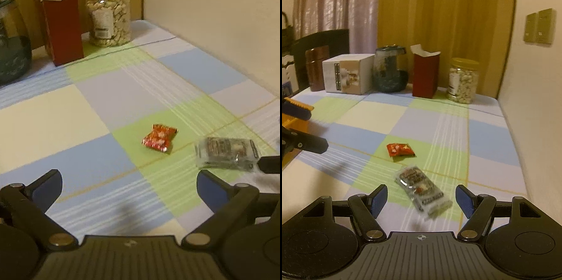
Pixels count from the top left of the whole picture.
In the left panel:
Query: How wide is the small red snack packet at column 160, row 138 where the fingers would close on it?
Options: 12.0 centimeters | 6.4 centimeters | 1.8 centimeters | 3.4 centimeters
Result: 3.4 centimeters
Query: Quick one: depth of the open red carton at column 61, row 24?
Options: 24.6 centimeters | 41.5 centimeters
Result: 41.5 centimeters
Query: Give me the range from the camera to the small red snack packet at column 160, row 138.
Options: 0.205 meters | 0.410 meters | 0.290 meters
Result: 0.290 meters
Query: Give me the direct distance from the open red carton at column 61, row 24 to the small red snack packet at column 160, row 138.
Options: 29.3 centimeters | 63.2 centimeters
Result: 29.3 centimeters
